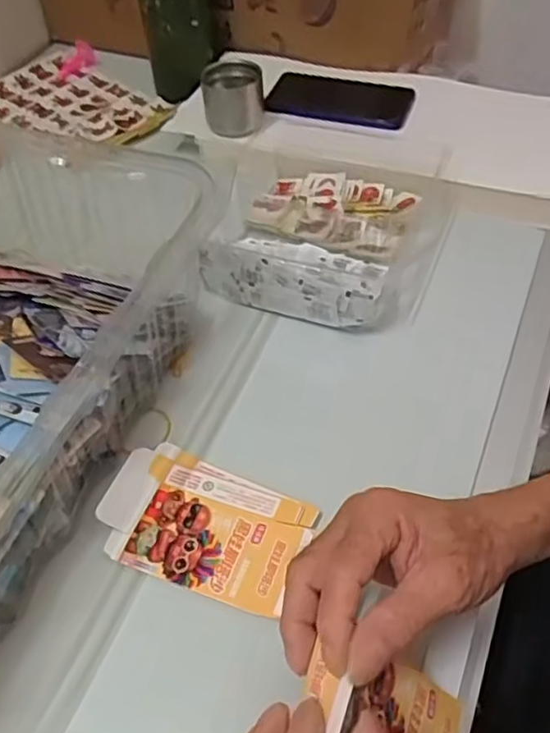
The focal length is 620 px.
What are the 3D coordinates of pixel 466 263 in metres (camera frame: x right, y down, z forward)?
(0.188, -0.097, 0.633)

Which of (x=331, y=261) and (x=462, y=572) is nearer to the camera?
(x=462, y=572)

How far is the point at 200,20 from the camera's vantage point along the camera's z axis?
0.80 metres

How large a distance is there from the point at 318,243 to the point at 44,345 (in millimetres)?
293

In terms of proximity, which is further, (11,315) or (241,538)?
(11,315)

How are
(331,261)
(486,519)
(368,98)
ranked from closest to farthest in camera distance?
(486,519)
(331,261)
(368,98)

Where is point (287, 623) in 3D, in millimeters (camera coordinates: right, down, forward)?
(6, 133, 307)

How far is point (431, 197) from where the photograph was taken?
2.132 feet

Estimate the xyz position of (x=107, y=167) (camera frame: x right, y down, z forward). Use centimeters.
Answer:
(-12.8, -14.8, 50.1)

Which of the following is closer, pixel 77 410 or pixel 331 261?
pixel 77 410

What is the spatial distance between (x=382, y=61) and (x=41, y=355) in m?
0.66

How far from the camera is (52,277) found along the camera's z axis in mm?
506

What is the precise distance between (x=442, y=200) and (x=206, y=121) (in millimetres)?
268

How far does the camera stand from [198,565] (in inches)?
15.88

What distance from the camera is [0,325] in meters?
0.46

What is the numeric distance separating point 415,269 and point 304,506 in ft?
0.94

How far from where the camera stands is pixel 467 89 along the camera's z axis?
2.582ft

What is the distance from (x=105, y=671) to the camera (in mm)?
361

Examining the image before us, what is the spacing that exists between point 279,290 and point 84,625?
0.989 ft

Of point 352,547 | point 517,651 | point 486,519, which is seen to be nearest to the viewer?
point 352,547

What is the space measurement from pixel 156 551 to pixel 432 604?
0.664ft

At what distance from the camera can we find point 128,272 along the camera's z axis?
55.2 centimetres

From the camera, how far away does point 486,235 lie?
2.136ft
